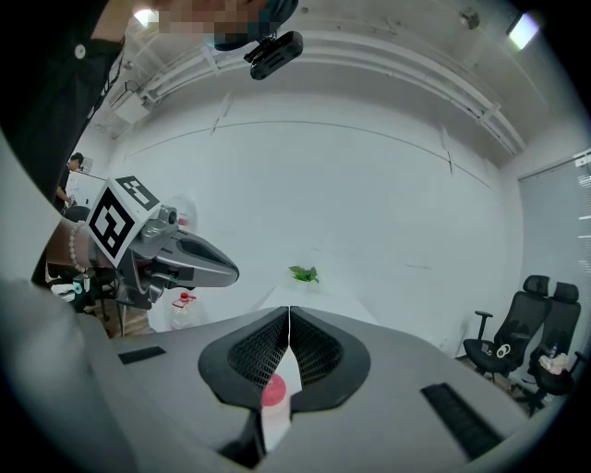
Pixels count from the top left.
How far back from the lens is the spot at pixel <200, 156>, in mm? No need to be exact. In this image, the depth of the spot at pixel <200, 156> is roughly 1160 millimeters.
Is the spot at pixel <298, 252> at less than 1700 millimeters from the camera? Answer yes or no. Yes
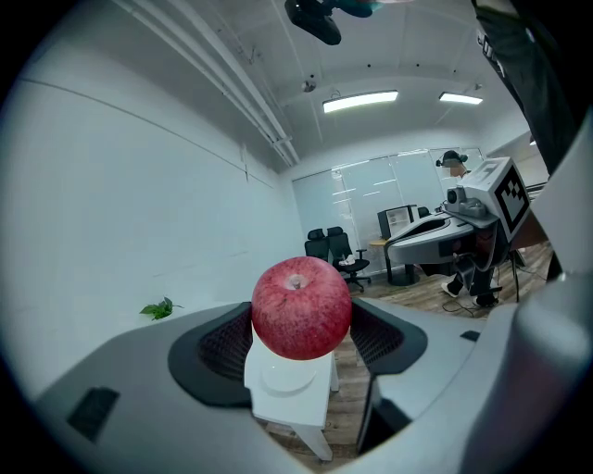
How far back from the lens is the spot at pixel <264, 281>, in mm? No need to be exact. In this image, the depth of the spot at pixel <264, 281> is roughly 85 millimeters.
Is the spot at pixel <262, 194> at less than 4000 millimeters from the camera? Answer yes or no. Yes
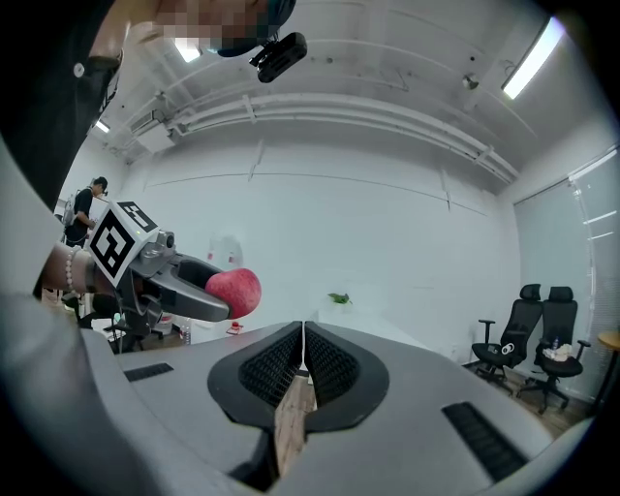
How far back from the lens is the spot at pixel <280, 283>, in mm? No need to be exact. In this image, the depth of the spot at pixel <280, 283> is roughly 1386 millimeters.
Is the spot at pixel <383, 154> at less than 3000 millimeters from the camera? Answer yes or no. Yes
